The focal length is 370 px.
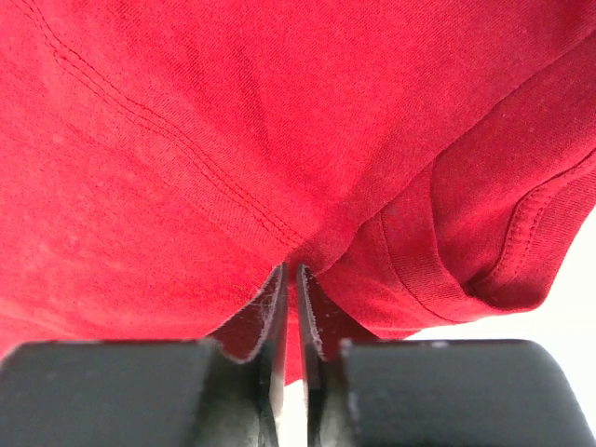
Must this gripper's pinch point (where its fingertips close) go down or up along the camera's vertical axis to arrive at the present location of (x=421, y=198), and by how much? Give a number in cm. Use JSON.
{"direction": "up", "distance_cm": 3.0}

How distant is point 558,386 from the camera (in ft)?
0.103

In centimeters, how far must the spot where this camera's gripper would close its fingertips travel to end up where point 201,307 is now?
4.9

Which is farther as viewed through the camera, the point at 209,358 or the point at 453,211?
the point at 453,211

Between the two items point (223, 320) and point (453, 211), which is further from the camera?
point (453, 211)

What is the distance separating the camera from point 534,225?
140 millimetres

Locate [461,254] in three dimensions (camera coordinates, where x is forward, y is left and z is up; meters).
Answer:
(0.148, -0.068, -0.012)

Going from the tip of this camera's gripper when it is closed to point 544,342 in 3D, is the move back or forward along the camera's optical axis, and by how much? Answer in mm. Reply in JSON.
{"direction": "forward", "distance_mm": 30}

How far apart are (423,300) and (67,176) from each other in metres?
0.148

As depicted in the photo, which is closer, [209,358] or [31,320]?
[209,358]

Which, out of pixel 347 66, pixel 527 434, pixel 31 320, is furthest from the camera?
pixel 31 320

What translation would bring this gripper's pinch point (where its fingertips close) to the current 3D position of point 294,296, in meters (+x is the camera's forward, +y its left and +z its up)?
(0.007, -0.001, -0.010)

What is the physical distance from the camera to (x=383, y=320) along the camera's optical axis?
156mm

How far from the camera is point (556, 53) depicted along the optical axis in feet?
0.365

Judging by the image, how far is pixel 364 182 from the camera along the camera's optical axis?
0.134 metres

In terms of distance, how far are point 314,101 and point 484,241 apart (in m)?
0.088

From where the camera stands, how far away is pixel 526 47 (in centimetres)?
11.1

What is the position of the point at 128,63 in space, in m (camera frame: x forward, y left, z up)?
(0.111, 0.052, 0.050)

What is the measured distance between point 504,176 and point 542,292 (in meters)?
0.056

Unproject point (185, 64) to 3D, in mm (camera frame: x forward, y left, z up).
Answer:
(113, 35, 50)

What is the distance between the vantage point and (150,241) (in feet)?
0.511

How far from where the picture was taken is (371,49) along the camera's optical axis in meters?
0.113

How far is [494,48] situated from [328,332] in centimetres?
10.0

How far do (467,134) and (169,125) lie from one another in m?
0.104

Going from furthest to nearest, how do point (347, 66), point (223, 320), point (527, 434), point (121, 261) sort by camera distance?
1. point (121, 261)
2. point (347, 66)
3. point (223, 320)
4. point (527, 434)

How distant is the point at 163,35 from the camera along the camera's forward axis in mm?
109
